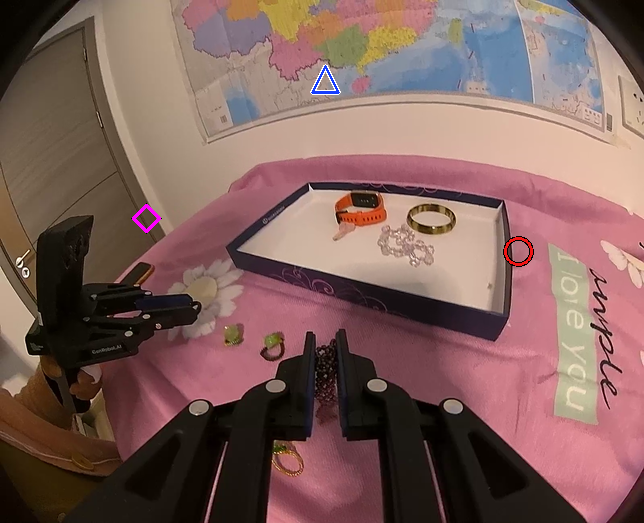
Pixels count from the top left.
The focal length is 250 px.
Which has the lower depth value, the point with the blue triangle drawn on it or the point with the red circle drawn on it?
Between the point with the blue triangle drawn on it and the point with the red circle drawn on it, the one that comes first in depth is the point with the red circle drawn on it.
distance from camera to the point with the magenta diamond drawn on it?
The camera's distance to the point with the magenta diamond drawn on it comes out to 107.8 cm.
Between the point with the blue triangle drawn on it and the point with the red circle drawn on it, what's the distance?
The distance of the point with the blue triangle drawn on it from the point with the red circle drawn on it is about 40.5 cm.
